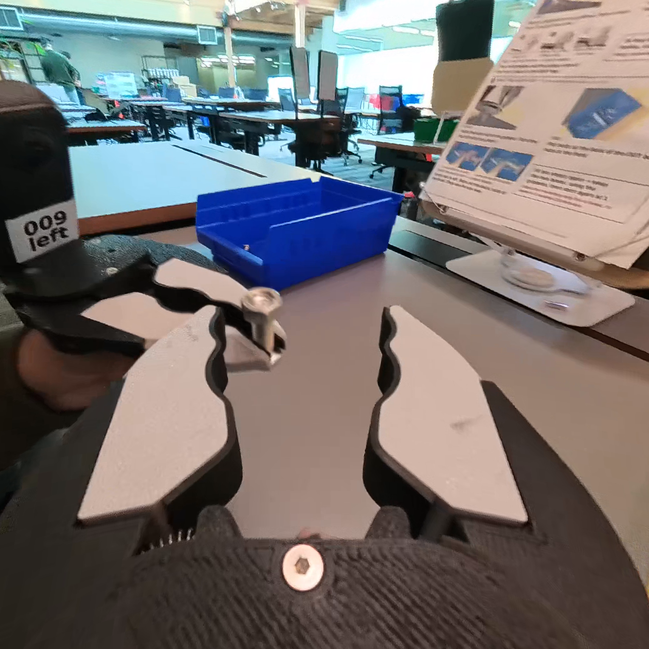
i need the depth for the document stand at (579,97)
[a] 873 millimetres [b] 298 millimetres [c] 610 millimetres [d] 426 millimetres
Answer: [d] 426 millimetres
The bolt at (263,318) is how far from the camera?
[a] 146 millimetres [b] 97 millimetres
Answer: [a] 146 millimetres
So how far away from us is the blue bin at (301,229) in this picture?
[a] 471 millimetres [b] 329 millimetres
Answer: [a] 471 millimetres
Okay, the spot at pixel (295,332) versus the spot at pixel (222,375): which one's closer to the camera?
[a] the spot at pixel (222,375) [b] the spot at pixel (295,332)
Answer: [a] the spot at pixel (222,375)
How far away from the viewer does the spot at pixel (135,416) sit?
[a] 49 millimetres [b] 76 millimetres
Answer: [b] 76 millimetres
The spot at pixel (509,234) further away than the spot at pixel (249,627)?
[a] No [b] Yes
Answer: [b] Yes
